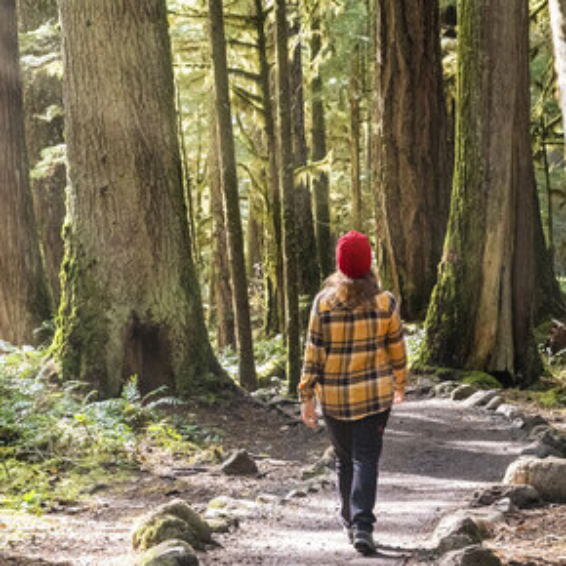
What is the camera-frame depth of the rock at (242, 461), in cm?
1022.7
